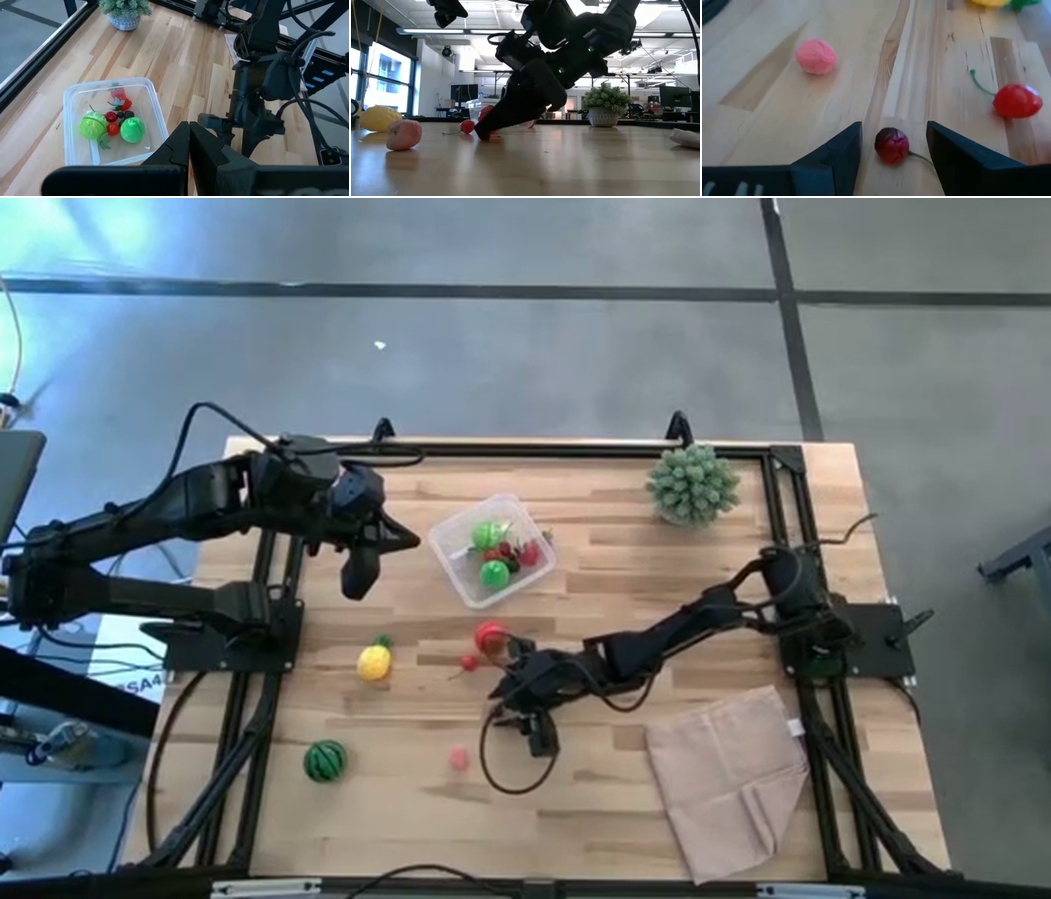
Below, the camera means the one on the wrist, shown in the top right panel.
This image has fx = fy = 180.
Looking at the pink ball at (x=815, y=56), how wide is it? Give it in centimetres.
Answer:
The pink ball at (x=815, y=56): about 3.0cm.
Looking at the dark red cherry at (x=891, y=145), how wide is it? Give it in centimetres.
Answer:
The dark red cherry at (x=891, y=145): about 2.1cm.
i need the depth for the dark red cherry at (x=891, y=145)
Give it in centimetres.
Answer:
It's about 10.2cm away.
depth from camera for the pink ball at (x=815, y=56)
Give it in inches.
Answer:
I'd estimate 5.2in.
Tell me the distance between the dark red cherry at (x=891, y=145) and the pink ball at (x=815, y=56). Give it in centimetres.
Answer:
I get 8.6cm.
